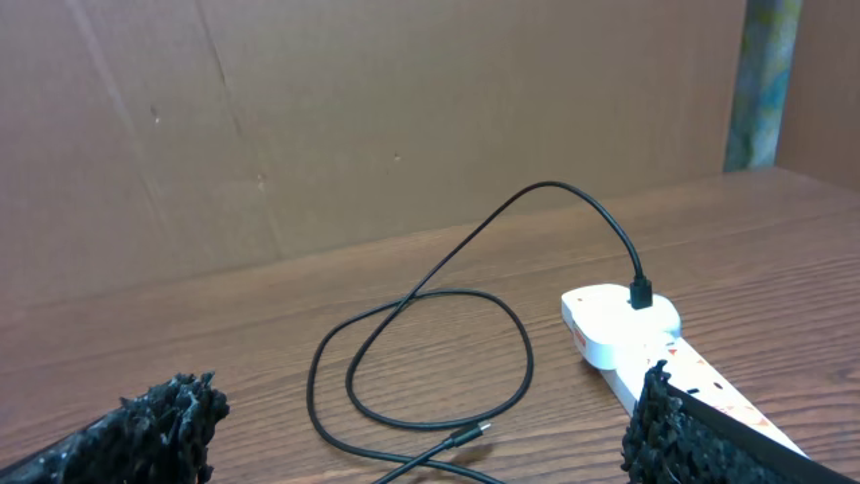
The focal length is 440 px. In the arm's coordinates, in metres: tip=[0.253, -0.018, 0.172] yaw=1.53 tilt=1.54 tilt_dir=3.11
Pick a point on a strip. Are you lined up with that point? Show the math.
Strip: pixel (726, 394)
Spot straight below the gripper: below the image
Error right in the image: about 0.159 m
Error up in the image: about 0.131 m
Image right, in the arm's axes = (cos(yaw), sin(yaw)) = (cos(1.53), sin(1.53)) = (0.041, 0.999)
Image up, in the arm's axes = (-sin(yaw), cos(yaw)) = (-0.999, 0.041)
Move = error right * image right + error up * image up = 0.159 * (0.041, 0.999) + 0.131 * (-0.999, 0.041) = (-0.124, 0.164) m
New position = tip + move = (0.253, -0.018) + (-0.124, 0.164) = (0.129, 0.146) m
Length of the move = sqrt((-0.124)^2 + 0.164^2) = 0.206 m
Lined up (within 0.02 m)? 0.206 >= 0.02, so no
